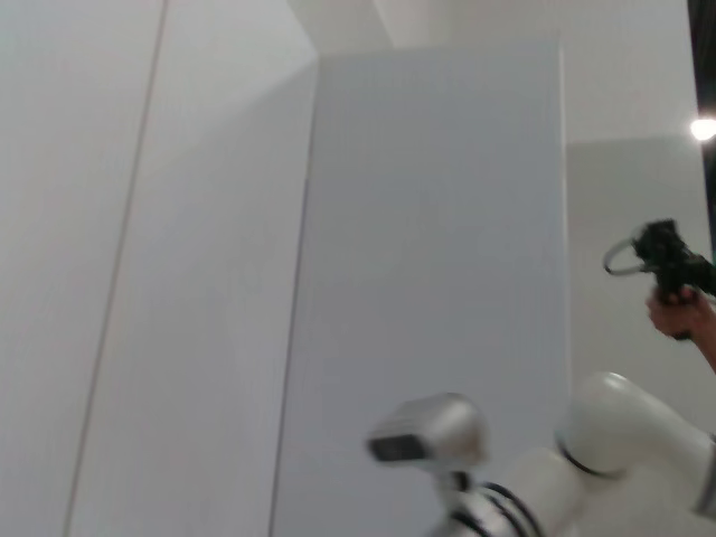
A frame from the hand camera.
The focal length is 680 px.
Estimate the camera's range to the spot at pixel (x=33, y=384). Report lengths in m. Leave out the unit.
0.54
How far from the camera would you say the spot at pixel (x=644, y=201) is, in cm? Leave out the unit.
189
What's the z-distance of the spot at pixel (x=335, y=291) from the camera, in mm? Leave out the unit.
979
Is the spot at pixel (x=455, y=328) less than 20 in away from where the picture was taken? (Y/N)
N.
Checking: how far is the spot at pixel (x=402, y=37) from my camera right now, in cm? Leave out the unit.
174
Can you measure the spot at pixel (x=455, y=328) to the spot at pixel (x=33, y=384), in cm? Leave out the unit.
55
